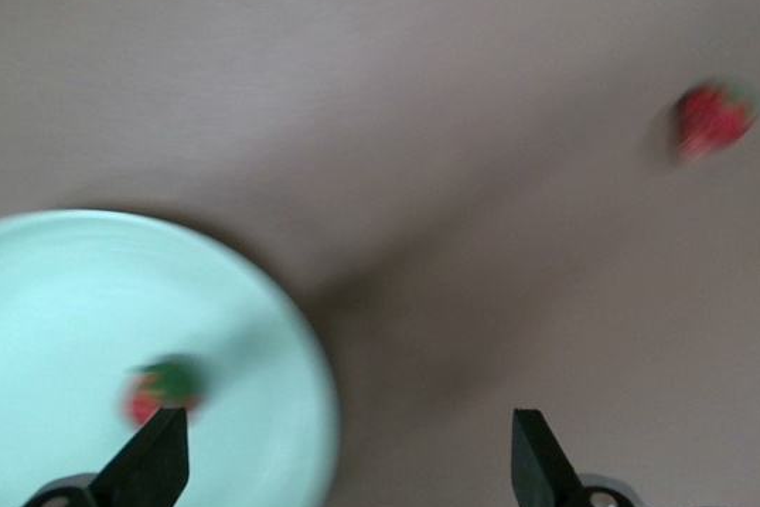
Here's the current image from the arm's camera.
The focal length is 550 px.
Where along the depth axis is the plate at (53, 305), counting from the camera? That's 24.0 cm.
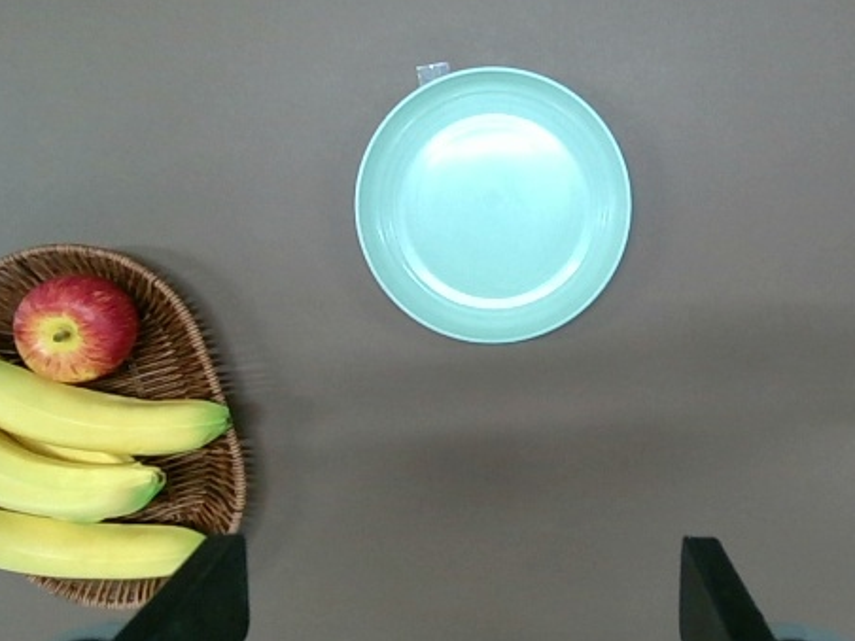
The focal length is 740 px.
Where along the depth axis is the red apple, counting from the camera? That's 50.0 cm.
